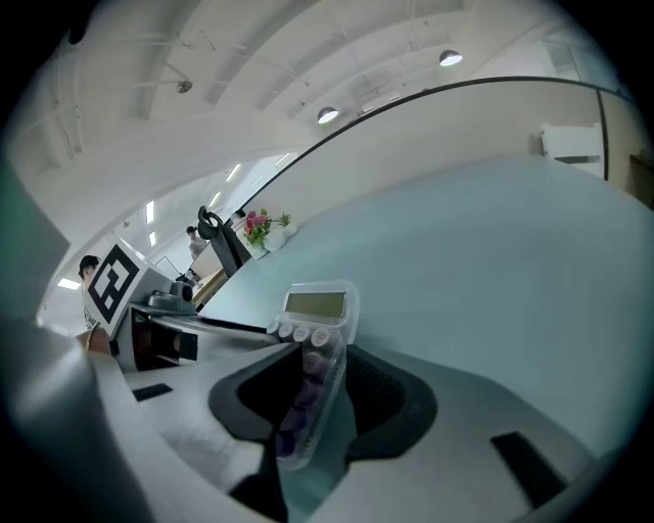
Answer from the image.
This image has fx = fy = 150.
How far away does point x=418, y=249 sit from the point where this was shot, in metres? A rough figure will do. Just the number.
0.20
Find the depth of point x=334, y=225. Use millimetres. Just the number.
447
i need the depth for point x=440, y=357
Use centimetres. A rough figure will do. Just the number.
10
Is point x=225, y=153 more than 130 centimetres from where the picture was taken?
Yes.
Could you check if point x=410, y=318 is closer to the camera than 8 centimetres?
No.
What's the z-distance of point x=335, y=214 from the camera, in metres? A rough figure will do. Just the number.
0.53
